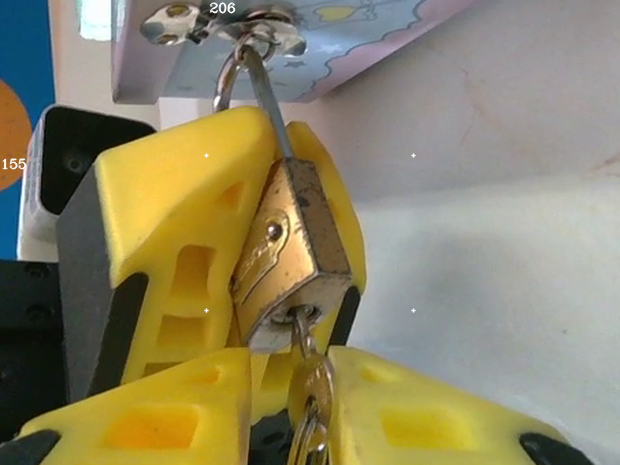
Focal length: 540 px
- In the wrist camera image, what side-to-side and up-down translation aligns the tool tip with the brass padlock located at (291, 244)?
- In the wrist camera view, aligning the jaws with the brass padlock located at (291, 244) takes a move of 0 mm to the right and 23 mm up.
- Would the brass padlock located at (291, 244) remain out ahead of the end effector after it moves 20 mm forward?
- No.
